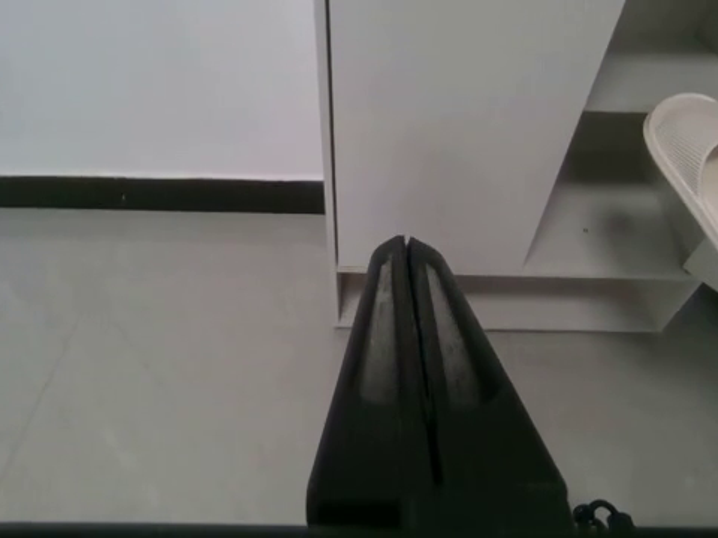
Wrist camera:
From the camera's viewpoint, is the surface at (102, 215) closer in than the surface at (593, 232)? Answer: no
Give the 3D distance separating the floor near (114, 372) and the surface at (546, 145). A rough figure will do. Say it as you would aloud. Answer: six hundred two millimetres
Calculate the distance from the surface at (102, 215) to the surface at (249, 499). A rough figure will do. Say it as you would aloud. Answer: five hundred forty-one millimetres
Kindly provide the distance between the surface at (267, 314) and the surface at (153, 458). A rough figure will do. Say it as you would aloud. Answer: two hundred thirty-six millimetres
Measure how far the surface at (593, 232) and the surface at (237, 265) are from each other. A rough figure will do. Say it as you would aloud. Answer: five hundred twenty-one millimetres
